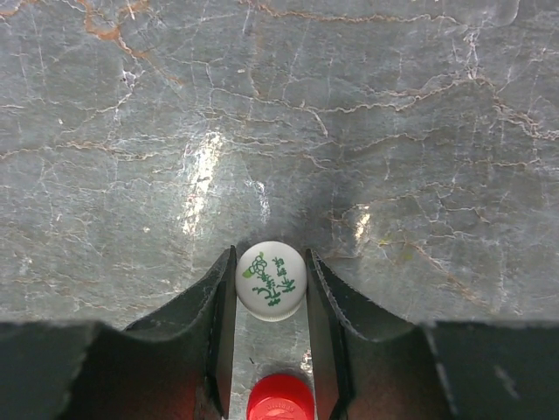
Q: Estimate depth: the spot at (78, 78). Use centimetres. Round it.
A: Depth: 15 centimetres.
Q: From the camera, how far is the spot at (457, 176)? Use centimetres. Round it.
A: Depth: 14 centimetres.
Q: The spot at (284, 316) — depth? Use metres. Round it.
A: It's about 0.13 metres away.
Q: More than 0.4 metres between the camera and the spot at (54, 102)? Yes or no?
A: no
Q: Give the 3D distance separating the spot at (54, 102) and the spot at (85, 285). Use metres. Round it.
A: The distance is about 0.09 metres.
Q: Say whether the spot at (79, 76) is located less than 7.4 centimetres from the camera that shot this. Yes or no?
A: no
